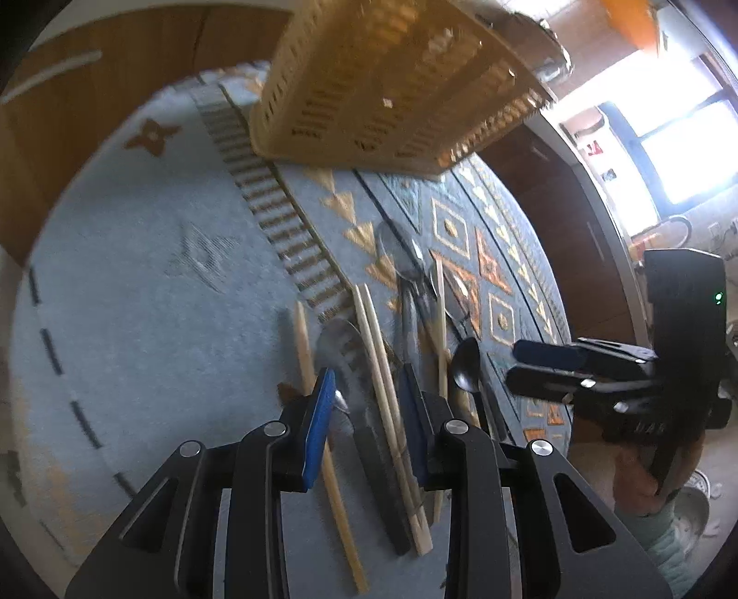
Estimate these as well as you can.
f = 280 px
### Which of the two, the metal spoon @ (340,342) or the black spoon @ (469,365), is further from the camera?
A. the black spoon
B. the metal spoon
A. the black spoon

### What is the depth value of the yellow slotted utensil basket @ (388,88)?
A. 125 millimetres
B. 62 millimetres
A. 125 millimetres

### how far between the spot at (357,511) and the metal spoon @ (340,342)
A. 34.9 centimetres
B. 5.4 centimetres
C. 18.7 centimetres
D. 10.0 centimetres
D. 10.0 centimetres

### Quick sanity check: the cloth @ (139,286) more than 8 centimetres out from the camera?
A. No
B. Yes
B. Yes

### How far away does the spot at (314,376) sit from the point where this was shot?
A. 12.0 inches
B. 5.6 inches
B. 5.6 inches

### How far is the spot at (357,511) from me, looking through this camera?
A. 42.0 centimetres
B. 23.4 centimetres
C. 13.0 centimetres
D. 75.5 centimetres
C. 13.0 centimetres

